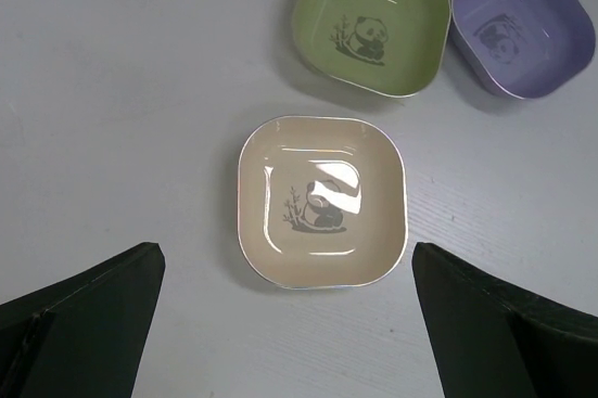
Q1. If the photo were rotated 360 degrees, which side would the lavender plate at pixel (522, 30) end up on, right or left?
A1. right

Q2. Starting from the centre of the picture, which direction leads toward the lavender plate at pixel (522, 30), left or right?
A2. right

